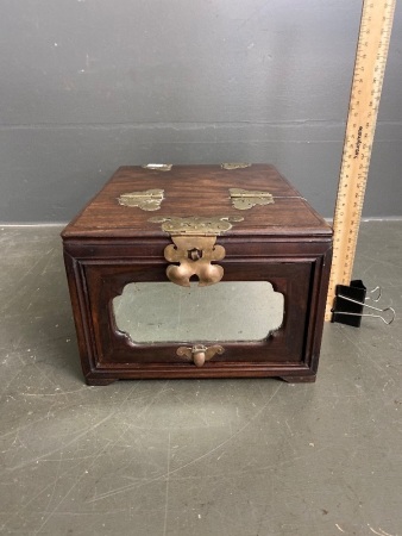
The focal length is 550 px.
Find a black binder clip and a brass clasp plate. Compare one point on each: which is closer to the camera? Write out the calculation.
Black binder clip: pixel (357, 305), depth ≈ 62.3 cm
Brass clasp plate: pixel (196, 224), depth ≈ 48.7 cm
Comparison: 48.7 < 62.3
Closer to the camera: brass clasp plate
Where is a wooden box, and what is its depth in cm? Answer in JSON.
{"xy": [205, 253], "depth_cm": 48.3}
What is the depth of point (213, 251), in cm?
48.3
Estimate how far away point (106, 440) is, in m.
0.484
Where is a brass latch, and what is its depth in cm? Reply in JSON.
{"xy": [195, 248], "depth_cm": 48.0}
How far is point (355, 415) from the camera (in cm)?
50.5
